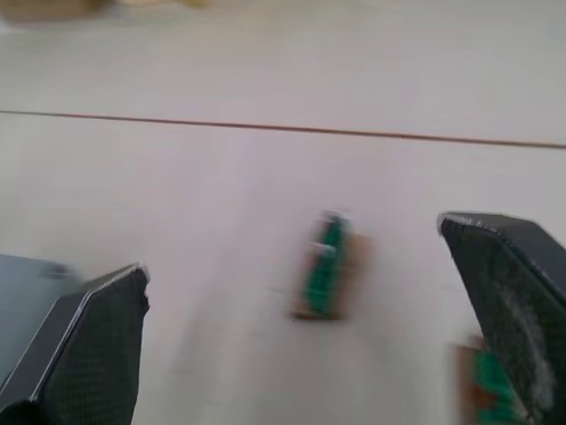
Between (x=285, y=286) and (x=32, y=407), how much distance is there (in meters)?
0.15

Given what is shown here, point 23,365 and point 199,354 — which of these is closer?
point 23,365

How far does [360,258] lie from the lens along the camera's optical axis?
0.678 ft

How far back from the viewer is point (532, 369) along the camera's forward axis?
0.07 metres

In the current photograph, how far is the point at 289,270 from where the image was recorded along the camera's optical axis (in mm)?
205

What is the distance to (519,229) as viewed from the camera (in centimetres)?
8.0

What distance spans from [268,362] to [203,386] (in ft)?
0.09

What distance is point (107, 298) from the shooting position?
8.1 cm

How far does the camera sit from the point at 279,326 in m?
0.19

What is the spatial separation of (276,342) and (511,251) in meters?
0.13

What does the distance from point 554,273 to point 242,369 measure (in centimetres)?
13.5

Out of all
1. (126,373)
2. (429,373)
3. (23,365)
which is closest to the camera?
(23,365)

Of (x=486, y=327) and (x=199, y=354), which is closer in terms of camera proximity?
(x=486, y=327)

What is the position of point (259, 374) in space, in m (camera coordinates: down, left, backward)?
(0.065, 0.009, -0.176)

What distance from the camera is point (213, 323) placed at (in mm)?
191

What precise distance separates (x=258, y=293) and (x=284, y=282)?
0.042ft

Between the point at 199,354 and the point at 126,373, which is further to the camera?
the point at 199,354

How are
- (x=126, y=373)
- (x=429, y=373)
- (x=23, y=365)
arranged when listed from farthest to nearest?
(x=429, y=373), (x=126, y=373), (x=23, y=365)

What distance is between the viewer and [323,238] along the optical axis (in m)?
0.21

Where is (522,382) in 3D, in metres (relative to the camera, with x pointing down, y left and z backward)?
(0.028, -0.040, -0.075)

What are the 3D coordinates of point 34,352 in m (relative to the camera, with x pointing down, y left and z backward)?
(0.021, 0.037, -0.064)

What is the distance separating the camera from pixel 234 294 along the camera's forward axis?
200 mm
